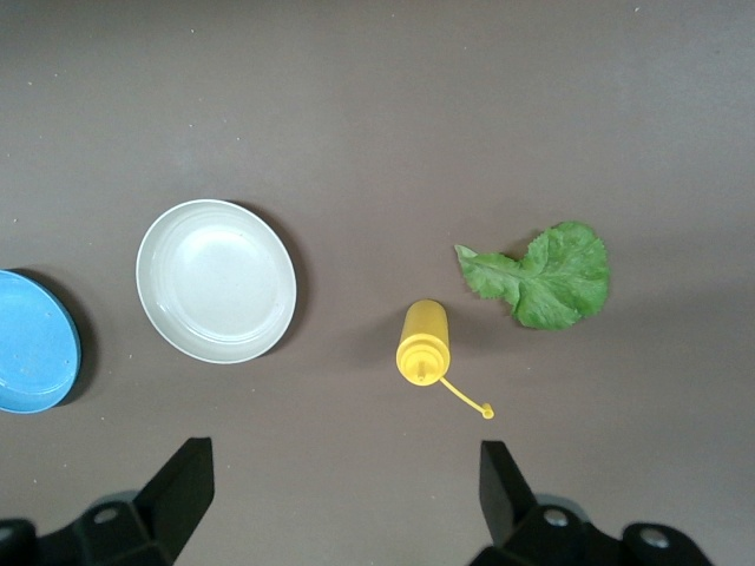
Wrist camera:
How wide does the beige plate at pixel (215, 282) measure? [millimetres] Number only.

196

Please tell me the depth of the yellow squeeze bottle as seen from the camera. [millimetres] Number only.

397

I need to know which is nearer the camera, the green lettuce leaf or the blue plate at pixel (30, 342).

green lettuce leaf

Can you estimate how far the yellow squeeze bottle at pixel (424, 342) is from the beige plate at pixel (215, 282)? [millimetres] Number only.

289

